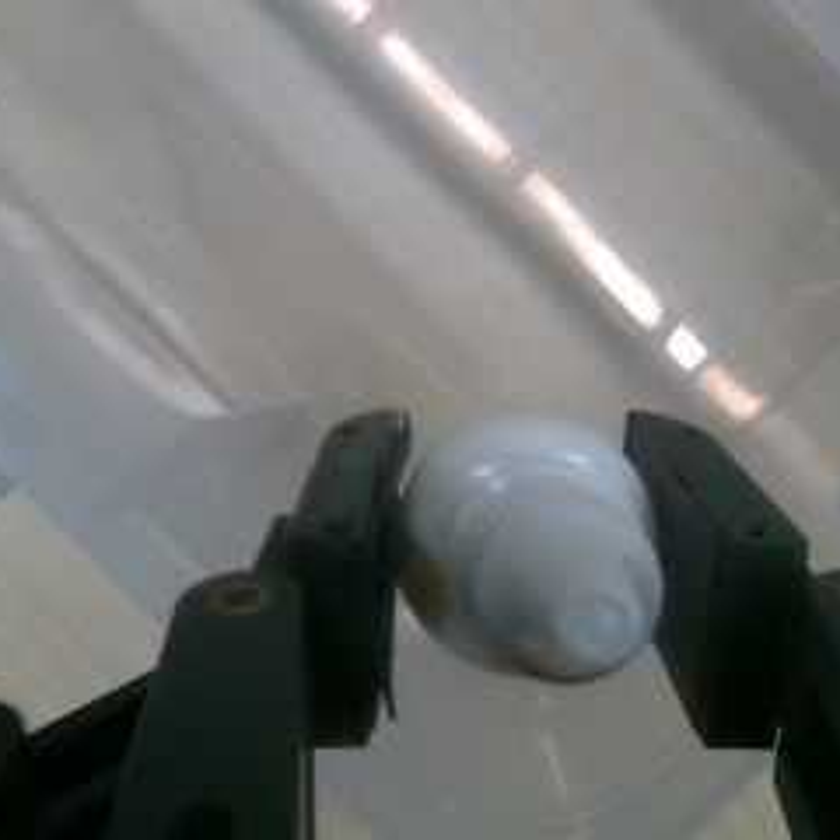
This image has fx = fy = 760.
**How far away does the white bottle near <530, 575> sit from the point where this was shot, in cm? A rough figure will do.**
7 cm

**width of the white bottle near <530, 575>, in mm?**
26 mm

